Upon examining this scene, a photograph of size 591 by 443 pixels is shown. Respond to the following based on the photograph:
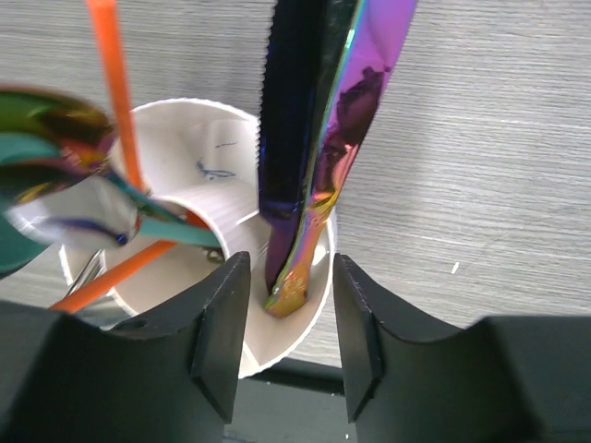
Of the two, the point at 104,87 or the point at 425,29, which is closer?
the point at 425,29

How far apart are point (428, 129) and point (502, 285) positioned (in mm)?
122

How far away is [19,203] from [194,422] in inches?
3.12

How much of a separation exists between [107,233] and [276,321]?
113 mm

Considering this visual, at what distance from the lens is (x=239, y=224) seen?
0.572ft

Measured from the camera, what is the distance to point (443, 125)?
0.242m

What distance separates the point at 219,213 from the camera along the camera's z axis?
0.168 meters

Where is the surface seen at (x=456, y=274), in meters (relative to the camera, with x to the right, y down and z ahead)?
(0.115, 0.038, 0.258)

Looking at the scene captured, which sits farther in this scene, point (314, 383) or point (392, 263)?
point (314, 383)

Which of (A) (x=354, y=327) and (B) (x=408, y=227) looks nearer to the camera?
(A) (x=354, y=327)

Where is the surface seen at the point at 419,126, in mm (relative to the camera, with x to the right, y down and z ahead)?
(83, -64, 244)

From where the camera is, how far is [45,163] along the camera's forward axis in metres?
0.102

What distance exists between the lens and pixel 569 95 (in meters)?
0.227

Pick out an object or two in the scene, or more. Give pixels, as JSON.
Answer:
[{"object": "dark blue knife", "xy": [286, 110]}]

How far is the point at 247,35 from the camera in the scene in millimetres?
251

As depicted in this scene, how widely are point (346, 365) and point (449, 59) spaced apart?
0.688 feet

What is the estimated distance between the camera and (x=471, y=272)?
0.840 feet

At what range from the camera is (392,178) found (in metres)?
0.253
